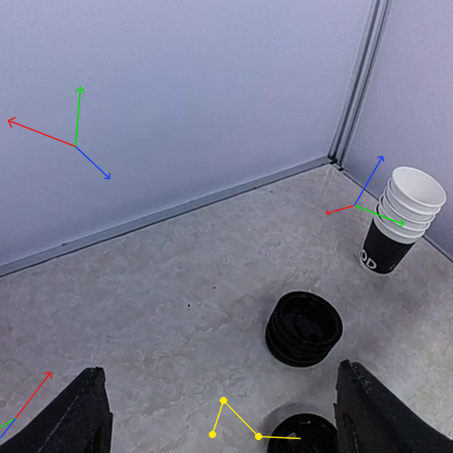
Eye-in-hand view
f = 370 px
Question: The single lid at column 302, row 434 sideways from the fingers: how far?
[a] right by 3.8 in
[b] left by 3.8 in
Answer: [a] right by 3.8 in

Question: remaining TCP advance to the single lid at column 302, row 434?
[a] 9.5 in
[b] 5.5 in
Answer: [b] 5.5 in

